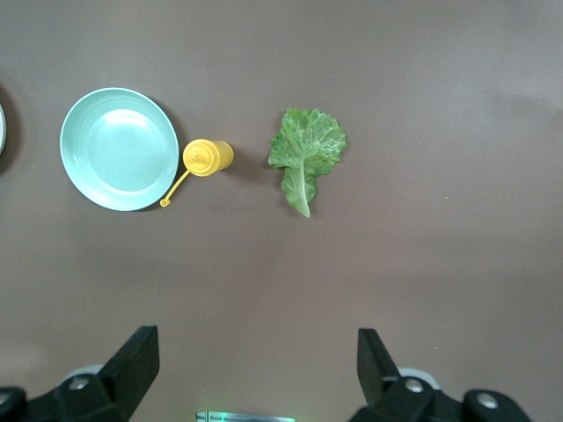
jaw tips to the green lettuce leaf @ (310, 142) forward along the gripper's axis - 40 centimeters
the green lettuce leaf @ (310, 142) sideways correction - right: 6 centimeters
